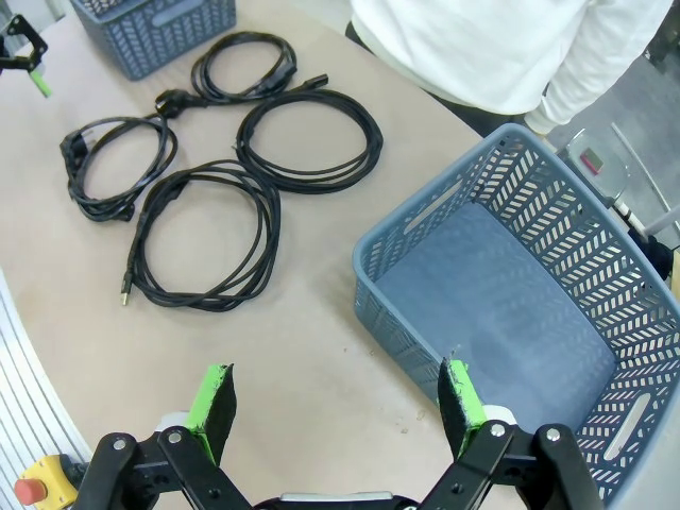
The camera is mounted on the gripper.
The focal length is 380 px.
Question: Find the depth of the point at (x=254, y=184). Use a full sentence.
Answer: In camera coordinates, the point at (x=254, y=184) has a depth of 42.3 centimeters.

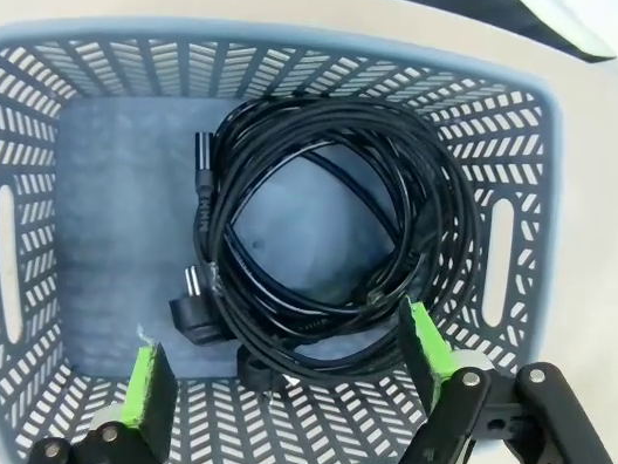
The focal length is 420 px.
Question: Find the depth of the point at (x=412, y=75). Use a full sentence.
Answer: In camera coordinates, the point at (x=412, y=75) has a depth of 20.7 centimeters.

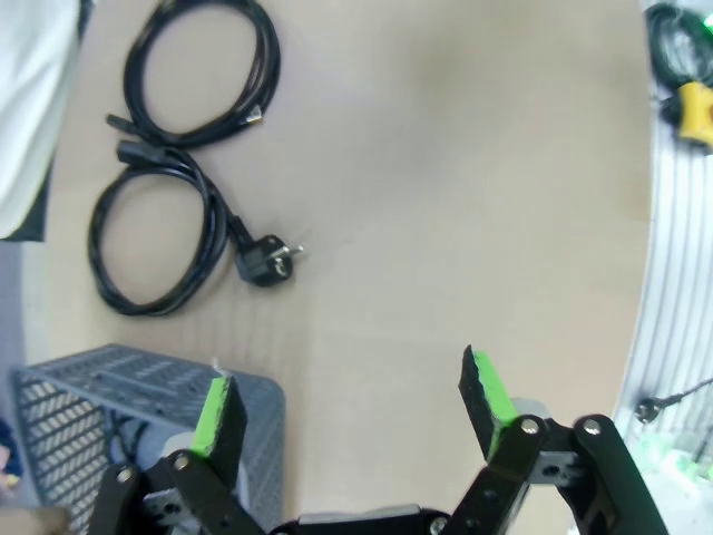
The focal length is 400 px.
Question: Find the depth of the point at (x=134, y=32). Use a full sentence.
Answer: In camera coordinates, the point at (x=134, y=32) has a depth of 32.3 centimeters.

